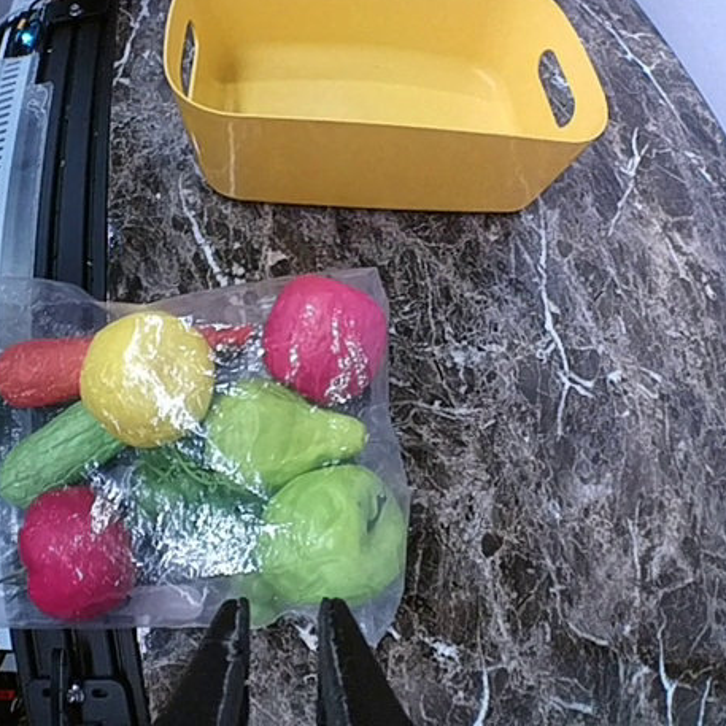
(1) After a forward step of 10 inches, would the gripper's fingertips sit short of the yellow lemon?
Solution: No.
(2) In the frame, is the red fruit at pixel (72,547) left or right of the gripper jaws?
Solution: Left.
(3) To sit in the horizontal centre of the image, should the yellow lemon move right or left?
Solution: Right.
(4) Toward the yellow lemon in the image: is the red fruit at pixel (72,547) moved up or down?
Solution: Up.
(5) gripper goes 9 inches forward, fingertips short of the red fruit at pixel (72,547)?
Solution: No.
